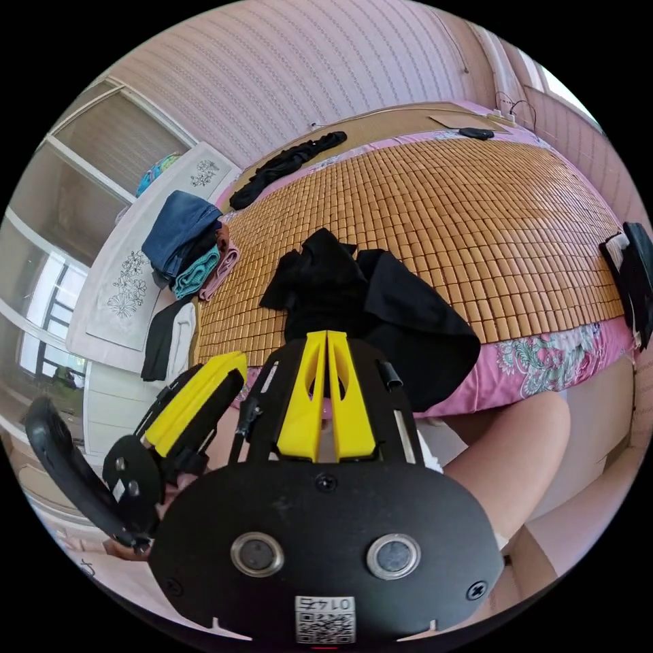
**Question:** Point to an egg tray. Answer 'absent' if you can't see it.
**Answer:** absent

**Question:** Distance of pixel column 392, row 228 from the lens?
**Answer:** 436 mm

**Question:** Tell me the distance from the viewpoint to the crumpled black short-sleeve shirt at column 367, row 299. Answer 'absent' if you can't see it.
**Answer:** 324 mm

